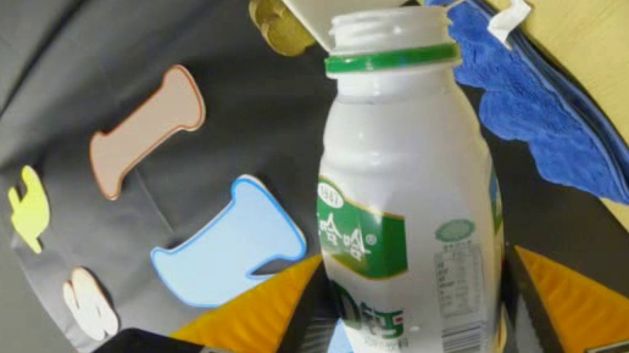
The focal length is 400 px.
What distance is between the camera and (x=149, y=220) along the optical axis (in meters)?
0.685

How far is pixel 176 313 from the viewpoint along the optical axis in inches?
26.99

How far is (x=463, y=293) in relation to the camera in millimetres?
104

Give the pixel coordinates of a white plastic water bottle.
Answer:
(408, 219)

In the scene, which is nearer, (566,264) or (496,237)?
(496,237)

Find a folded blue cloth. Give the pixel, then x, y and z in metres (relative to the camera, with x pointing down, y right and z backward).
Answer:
[541,104], at (-0.071, 0.211, -0.312)

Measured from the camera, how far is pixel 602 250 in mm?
468

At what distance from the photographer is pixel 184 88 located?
657 millimetres

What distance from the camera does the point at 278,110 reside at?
23.78 inches

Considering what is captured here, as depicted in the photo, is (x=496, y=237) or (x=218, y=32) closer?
(x=496, y=237)

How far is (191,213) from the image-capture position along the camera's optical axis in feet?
2.144

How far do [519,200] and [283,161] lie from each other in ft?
1.165

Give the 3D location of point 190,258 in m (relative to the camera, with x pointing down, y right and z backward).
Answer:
(0.170, -0.220, -0.652)

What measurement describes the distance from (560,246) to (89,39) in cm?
93.6

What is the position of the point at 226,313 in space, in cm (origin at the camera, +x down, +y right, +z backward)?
(4.9, -2.9, -11.3)

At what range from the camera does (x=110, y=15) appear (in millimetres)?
628

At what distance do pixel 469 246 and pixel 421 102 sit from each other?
46 millimetres

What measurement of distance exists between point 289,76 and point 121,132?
1.233ft

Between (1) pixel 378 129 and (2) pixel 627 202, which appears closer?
(1) pixel 378 129
